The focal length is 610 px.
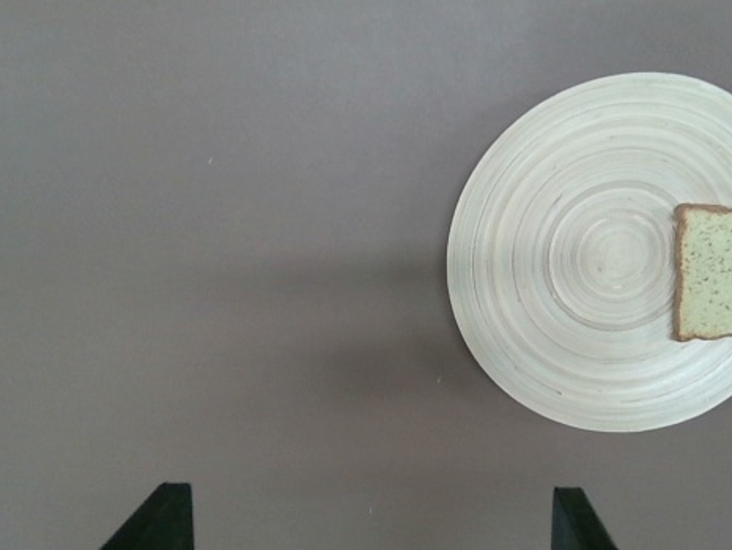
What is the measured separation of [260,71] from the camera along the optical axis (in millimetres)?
510

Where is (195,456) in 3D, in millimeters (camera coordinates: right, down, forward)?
(-161, 172, 596)

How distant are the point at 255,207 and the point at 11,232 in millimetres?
221

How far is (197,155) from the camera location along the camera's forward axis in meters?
0.531

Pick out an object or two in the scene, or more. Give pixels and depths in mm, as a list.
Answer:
- plate [584,260]: 513 mm

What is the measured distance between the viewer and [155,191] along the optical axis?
54.2 cm

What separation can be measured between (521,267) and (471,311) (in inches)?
2.26

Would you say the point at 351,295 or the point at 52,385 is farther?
the point at 52,385

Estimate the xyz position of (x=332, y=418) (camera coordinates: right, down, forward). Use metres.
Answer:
(-0.030, 0.133, 0.574)

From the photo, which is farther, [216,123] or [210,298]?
[210,298]

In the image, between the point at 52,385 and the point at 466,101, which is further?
the point at 52,385

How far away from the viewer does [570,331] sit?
0.523 metres

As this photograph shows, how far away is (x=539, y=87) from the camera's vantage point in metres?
0.494

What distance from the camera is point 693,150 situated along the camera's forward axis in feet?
1.540

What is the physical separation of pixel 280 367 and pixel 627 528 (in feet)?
1.203

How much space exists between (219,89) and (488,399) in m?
0.360

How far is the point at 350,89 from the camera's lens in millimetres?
506

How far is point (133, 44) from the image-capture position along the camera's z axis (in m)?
0.515
